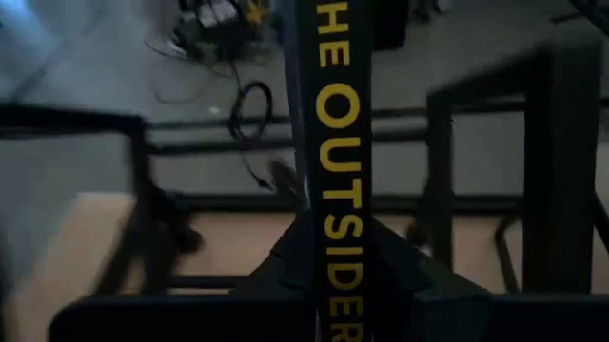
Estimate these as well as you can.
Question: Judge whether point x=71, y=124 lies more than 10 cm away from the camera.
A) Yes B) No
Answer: A)

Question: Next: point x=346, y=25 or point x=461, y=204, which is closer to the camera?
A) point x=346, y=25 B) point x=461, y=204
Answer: A)

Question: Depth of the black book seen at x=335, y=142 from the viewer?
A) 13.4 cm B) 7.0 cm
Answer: B)

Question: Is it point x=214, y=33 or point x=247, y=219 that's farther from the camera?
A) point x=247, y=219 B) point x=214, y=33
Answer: B)

